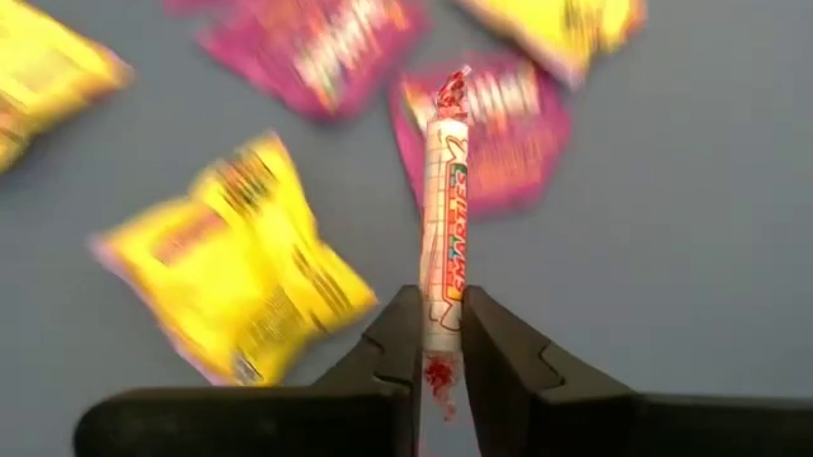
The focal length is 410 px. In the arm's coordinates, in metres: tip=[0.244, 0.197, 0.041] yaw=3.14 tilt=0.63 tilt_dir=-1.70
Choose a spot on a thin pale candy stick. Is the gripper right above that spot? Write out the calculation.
Thin pale candy stick: at (443, 241)
Going straight down, the gripper lands at: (423, 314)
Offset right in the picture ≈ -0.002 m
Offset up in the picture ≈ 0.014 m
Picture right, in the arm's axes = (cos(yaw), sin(yaw)) = (cos(3.14), sin(3.14)) = (-1.000, 0.002)
Picture up, in the arm's axes = (-sin(yaw), cos(yaw)) = (-0.002, -1.000)
Move = offset right × picture right + offset up × picture up = -0.002 × (-1.000, 0.002) + 0.014 × (-0.002, -1.000) = (0.002, -0.014) m
Target = tip + move = (0.244, 0.197) + (0.002, -0.014) = (0.246, 0.183) m
Distance to move = √(0.002² + (-0.014)²) = 0.014 m
Lined up (within 0.02 m)? 0.014 < 0.02, so yes
